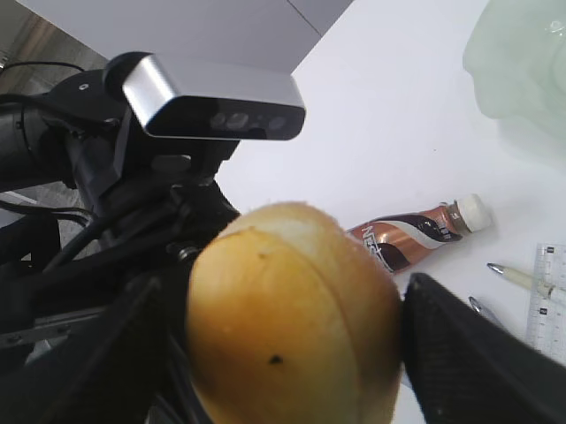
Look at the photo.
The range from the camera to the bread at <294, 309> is 9.4cm.
